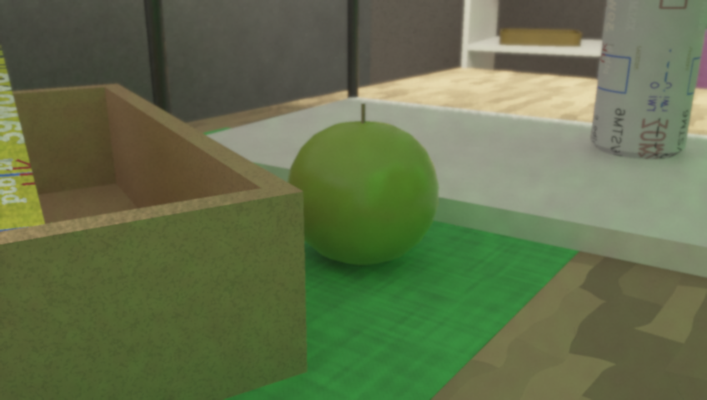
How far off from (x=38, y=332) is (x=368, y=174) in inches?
6.42

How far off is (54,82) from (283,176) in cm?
47.5

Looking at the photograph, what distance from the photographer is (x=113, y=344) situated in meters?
0.210

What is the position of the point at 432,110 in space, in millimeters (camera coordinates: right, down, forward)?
(84, -96, 692)

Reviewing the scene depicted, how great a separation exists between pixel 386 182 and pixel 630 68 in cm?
27.2

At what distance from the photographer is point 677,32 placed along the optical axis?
466 millimetres

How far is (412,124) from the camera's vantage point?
0.622 metres

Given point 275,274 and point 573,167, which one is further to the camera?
point 573,167

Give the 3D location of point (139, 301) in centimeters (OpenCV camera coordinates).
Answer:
(-7.0, 3.3, 21.1)

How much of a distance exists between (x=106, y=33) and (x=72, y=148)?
445 mm

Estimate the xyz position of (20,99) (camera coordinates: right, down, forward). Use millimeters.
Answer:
(-224, -68, 435)

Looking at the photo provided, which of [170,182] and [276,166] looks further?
[276,166]

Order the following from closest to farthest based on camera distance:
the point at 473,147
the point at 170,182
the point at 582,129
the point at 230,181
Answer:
the point at 230,181, the point at 170,182, the point at 473,147, the point at 582,129

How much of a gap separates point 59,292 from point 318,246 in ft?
0.506

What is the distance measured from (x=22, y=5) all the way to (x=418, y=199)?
646mm

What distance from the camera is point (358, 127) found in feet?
1.089

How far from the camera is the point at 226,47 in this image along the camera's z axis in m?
1.010

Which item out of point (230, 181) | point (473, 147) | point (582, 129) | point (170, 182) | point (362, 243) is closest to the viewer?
point (230, 181)

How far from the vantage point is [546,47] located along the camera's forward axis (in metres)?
1.650

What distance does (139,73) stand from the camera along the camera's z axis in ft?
2.946

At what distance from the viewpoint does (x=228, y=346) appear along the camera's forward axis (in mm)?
234

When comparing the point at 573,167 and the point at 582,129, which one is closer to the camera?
the point at 573,167

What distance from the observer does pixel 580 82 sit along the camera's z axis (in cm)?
100.3
